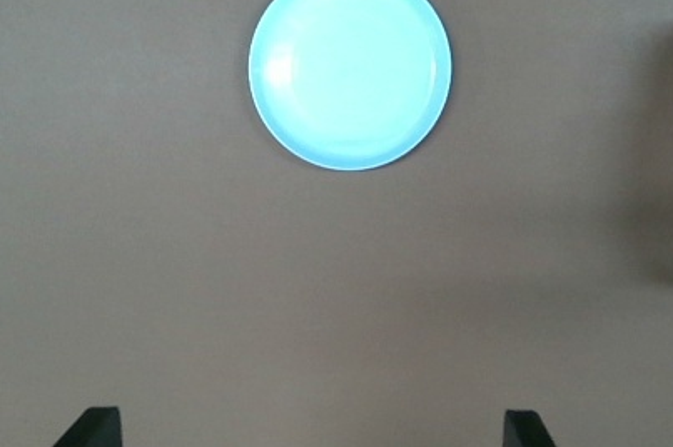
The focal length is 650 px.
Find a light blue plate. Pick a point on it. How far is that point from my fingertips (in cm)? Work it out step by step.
Where the fingertips would meet: pixel (312, 446), depth: about 16.4 cm
Light blue plate: pixel (349, 45), depth: about 60.2 cm
Ahead = object depth - fingertip depth = 60.2 - 16.4 = 43.8 cm
Right of the fingertips: about 0.8 cm
Down from the fingertips: about -20.8 cm
Straight-line distance = sqrt(ahead^2 + right^2 + down^2) = sqrt(43.8^2 + 0.8^2 + (-20.8)^2) = 48.5 cm
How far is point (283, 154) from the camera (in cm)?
62.1
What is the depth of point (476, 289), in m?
0.638
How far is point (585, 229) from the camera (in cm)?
63.0
